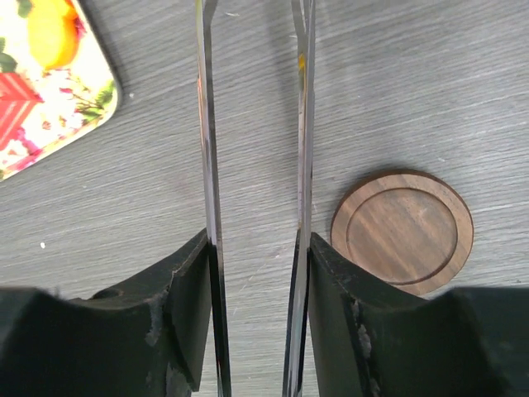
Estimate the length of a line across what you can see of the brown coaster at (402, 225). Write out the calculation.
Real size ≈ 8.7 cm
Opposite edges: (350, 193), (464, 262)
Apparent size = √((464 - 350)² + (262 - 193)²) = 133 px
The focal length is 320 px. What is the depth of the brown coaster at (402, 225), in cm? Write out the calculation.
Depth = focal length · real size / apparent size = 320 · 8.7 / 133 = 20.9 cm
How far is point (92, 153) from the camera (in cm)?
26.3
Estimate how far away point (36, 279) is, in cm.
31.4
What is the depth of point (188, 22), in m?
0.220
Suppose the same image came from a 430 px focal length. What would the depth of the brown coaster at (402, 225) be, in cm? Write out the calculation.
Depth = focal length · real size / apparent size = 430 · 8.7 / 133 = 28.1 cm
